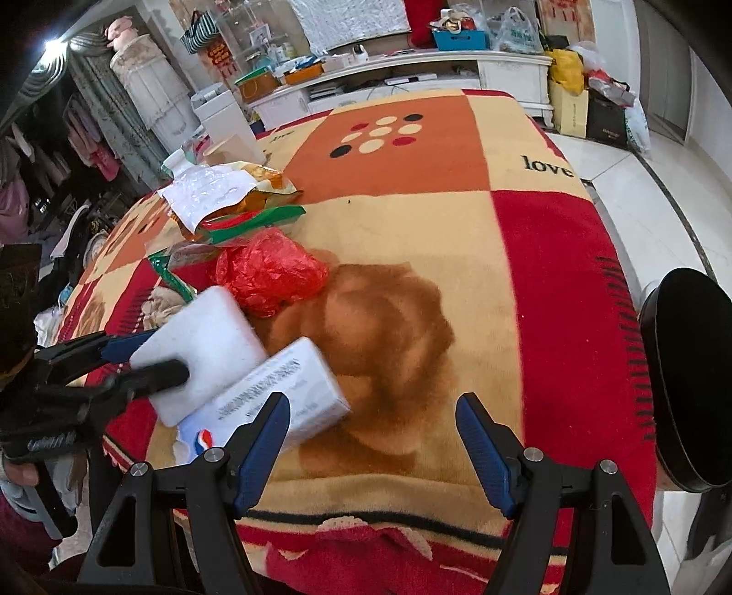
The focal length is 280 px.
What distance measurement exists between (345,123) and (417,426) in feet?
1.52

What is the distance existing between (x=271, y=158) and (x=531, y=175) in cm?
38.6

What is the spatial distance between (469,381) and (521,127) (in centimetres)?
34.4

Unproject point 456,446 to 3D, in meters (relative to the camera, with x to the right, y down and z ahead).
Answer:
(0.042, 0.058, 0.122)

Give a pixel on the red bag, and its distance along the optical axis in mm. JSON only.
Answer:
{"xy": [270, 270], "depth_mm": 160}

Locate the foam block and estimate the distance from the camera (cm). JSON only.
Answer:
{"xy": [201, 348], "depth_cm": 14.4}

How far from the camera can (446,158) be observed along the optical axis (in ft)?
0.80

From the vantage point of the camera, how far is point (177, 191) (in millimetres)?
184

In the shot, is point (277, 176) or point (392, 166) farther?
point (392, 166)

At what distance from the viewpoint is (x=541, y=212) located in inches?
7.02

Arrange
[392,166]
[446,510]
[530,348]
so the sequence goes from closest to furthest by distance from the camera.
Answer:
1. [446,510]
2. [530,348]
3. [392,166]

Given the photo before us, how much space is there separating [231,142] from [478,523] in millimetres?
423

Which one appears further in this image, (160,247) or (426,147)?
(160,247)

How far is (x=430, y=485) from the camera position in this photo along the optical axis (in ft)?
0.36

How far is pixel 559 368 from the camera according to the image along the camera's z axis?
123 millimetres

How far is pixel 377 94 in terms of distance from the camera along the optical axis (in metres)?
1.27

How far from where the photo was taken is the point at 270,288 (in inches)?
6.49

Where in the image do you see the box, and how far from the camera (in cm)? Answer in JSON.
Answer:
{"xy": [293, 389], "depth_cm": 13.9}

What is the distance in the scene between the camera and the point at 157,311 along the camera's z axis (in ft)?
0.58

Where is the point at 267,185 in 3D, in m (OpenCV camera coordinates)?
(-0.085, -0.118, 0.206)
